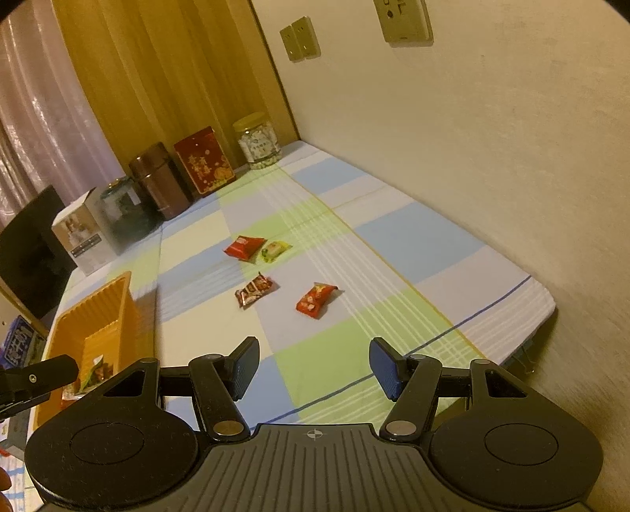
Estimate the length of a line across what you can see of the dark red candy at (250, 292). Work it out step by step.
True size: about 5.4 cm
Edges: (238, 303), (269, 278)
Size in pixels = sqrt((269 - 238)^2 + (303 - 278)^2) = 40 px
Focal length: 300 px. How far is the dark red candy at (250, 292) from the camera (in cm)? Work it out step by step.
Depth = focal length * true size / size in pixels = 300 * 5.4 / 40 = 40.5 cm
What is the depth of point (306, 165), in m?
0.672
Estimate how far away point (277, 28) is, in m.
0.526
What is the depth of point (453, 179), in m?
0.345
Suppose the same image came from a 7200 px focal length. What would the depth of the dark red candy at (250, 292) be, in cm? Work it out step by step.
Depth = focal length * true size / size in pixels = 7200 * 5.4 / 40 = 972.0 cm
